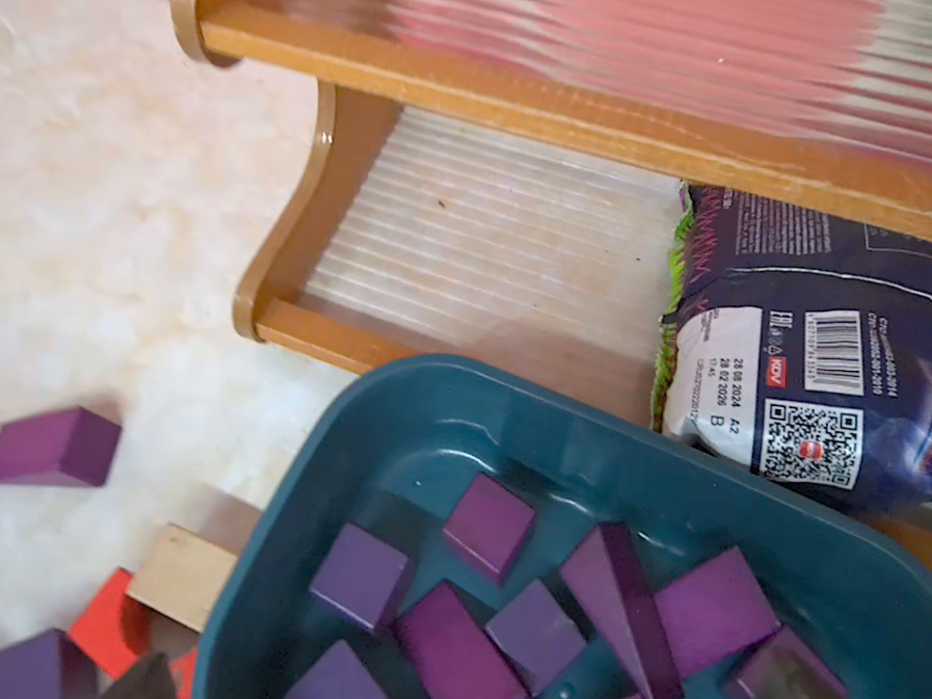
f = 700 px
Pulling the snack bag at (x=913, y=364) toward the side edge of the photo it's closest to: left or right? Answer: right
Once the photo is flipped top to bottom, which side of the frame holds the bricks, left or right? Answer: right
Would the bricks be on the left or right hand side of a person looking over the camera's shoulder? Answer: right
